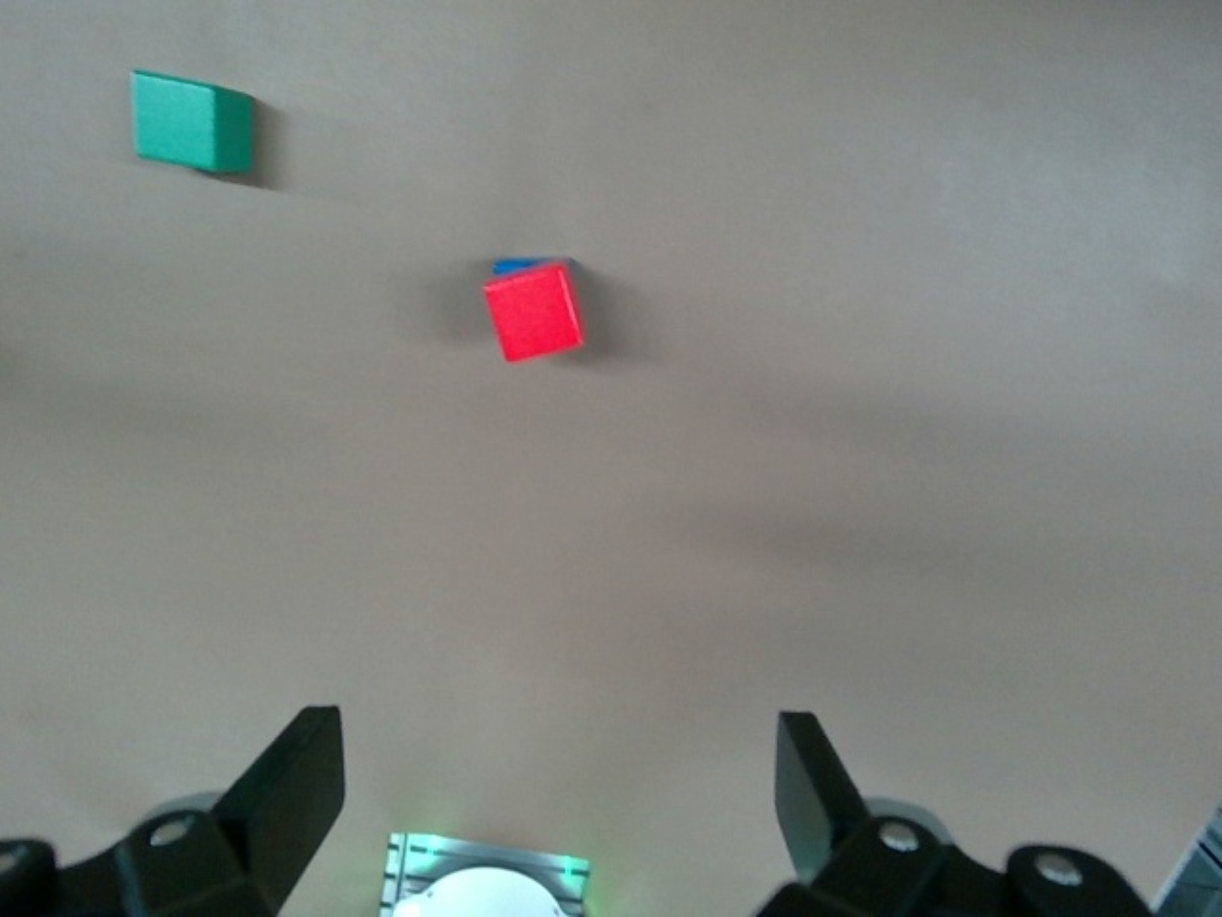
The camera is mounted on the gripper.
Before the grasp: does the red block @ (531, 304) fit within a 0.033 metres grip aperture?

no

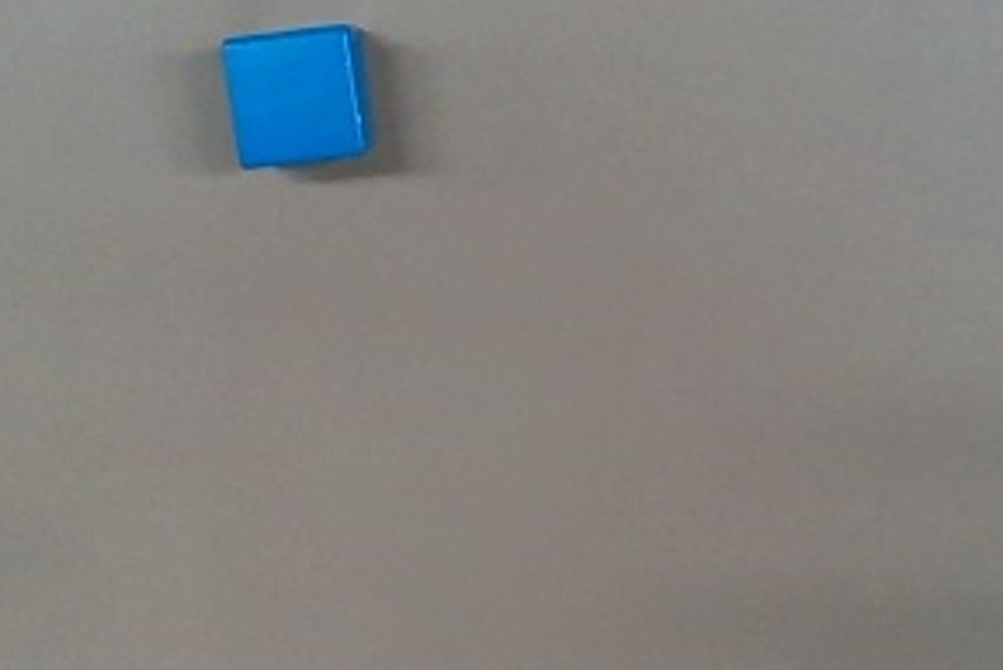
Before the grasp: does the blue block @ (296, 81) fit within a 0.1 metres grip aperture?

yes

